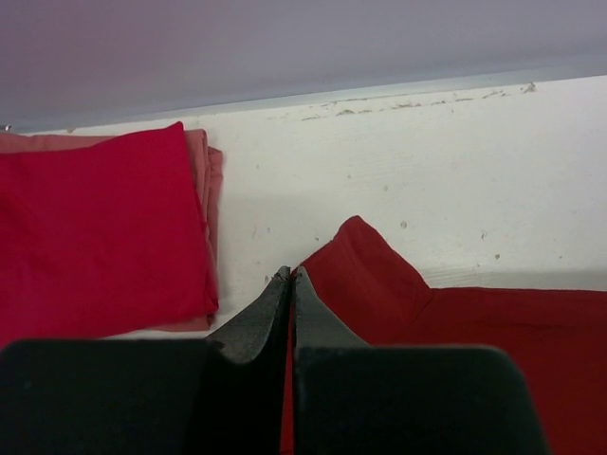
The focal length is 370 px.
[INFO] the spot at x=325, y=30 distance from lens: 35.3 cm
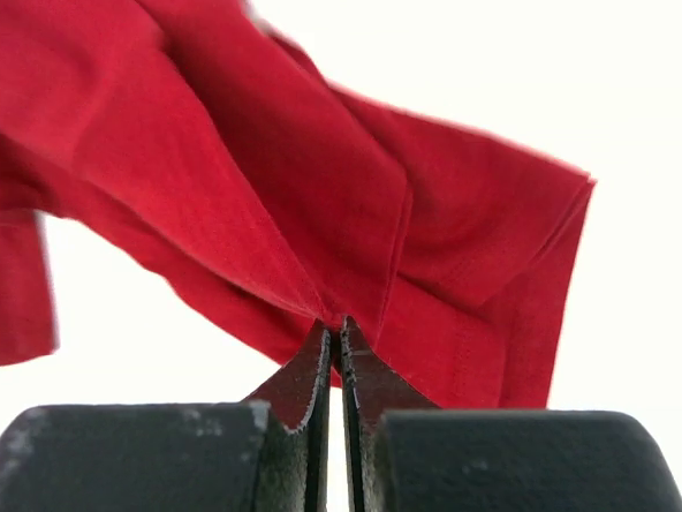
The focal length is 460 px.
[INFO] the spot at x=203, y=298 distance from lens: 26.4 cm
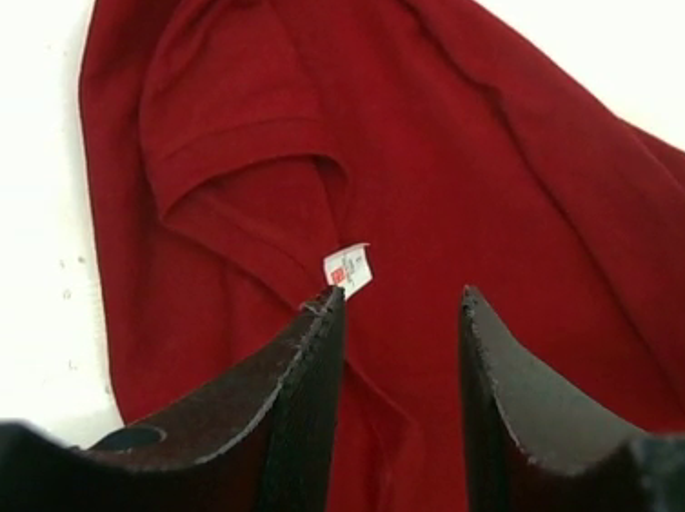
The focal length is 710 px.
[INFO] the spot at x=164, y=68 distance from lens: 31.8 cm
